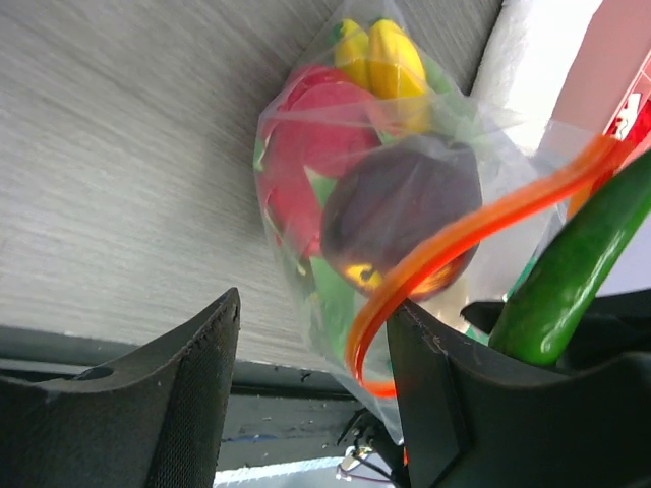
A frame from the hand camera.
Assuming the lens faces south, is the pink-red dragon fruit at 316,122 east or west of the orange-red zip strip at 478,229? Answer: East
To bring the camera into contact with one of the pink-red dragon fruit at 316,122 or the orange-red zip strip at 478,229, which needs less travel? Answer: The orange-red zip strip
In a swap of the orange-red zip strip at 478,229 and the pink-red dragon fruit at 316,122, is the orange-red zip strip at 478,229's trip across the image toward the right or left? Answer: Left
